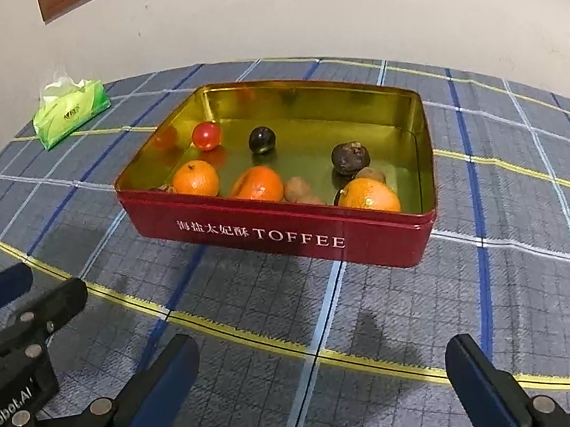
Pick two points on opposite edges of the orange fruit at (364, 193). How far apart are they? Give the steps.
True size ≈ 3.5 cm
Edges: (340, 191), (397, 196)
Size in the image = √((397 − 340)² + (196 − 191)²) = 57 px
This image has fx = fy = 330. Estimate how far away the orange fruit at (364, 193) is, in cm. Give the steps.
Depth = focal length × true size / size in the image = 330 × 3.5 / 57 = 20.3 cm
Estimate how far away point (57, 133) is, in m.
0.365
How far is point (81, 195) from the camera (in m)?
0.286
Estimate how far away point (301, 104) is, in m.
0.322
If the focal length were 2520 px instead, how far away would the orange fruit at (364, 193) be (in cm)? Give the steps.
Depth = focal length × true size / size in the image = 2520 × 3.5 / 57 = 154.7 cm
